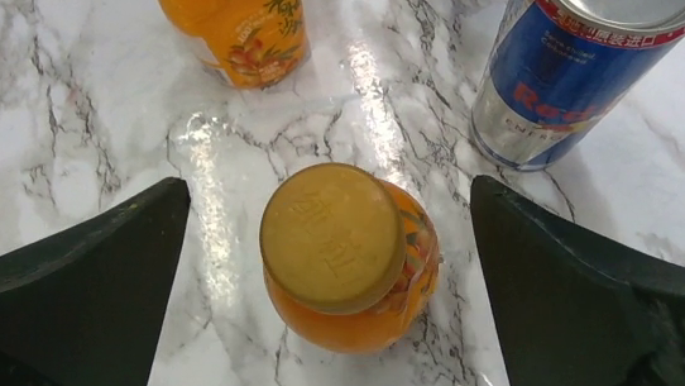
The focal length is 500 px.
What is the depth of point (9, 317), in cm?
7.1
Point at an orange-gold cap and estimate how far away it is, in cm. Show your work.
Position in the image: (331, 229)
Edge pixels: (333, 163), (333, 313)
Apparent size = 313 - 163 = 150 px
True size ≈ 3.9 cm
Depth = focal length × true size / apparent size = 500 × 3.9 / 150 = 13.0 cm
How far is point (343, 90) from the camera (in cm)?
28.0
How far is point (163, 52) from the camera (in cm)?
30.1
